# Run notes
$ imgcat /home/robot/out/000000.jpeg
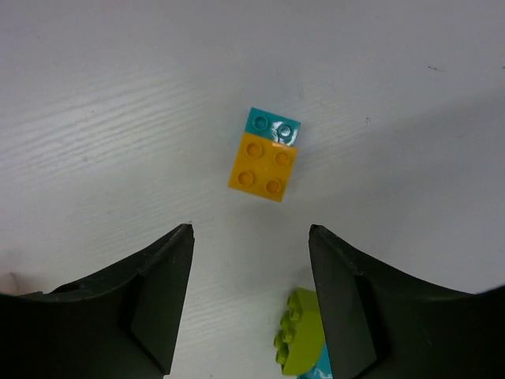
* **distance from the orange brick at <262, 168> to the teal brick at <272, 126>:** 2.7 cm.
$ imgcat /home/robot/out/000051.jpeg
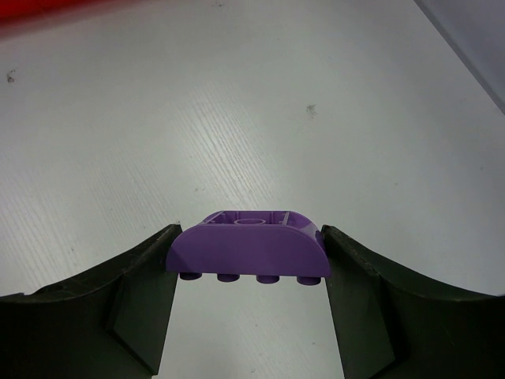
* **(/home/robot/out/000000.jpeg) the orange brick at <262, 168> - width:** 3.1 cm.
